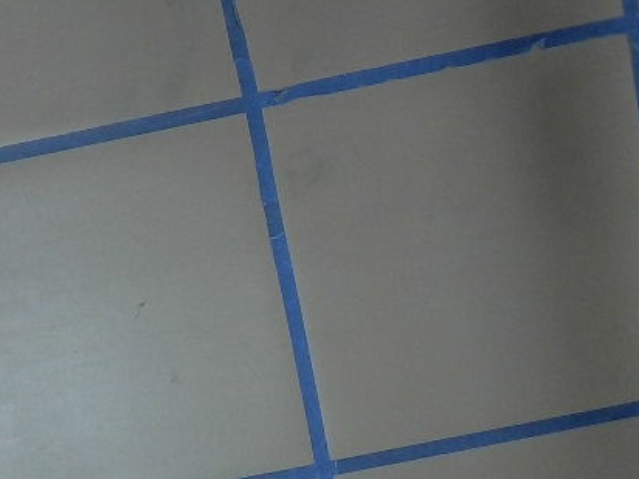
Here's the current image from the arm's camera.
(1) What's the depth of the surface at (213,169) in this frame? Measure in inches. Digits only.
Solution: 17.7
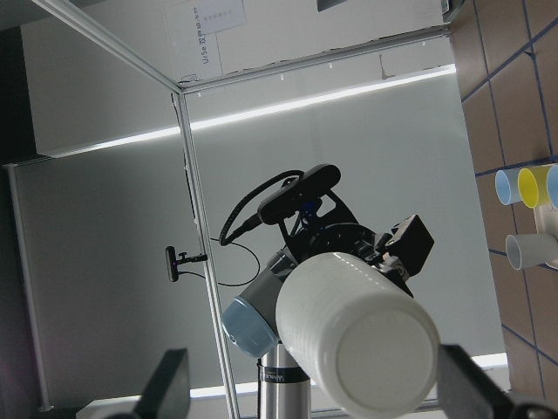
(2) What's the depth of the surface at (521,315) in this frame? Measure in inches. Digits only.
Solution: 43.6
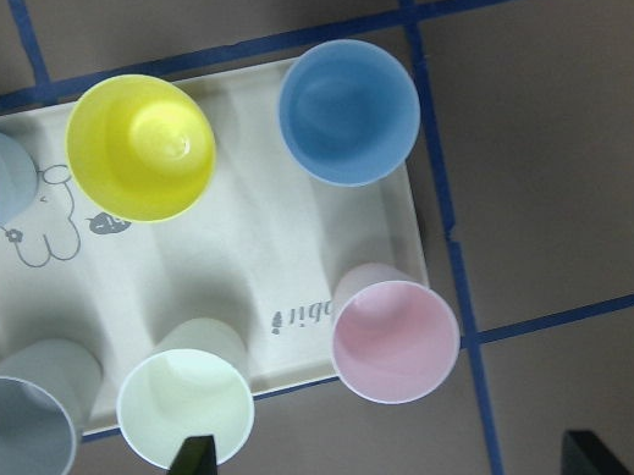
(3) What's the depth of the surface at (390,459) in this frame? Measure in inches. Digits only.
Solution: 17.3
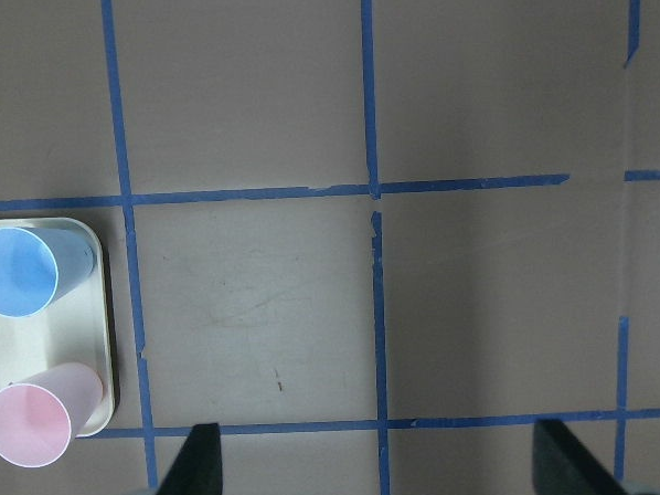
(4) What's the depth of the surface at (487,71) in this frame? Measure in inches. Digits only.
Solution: 18.6
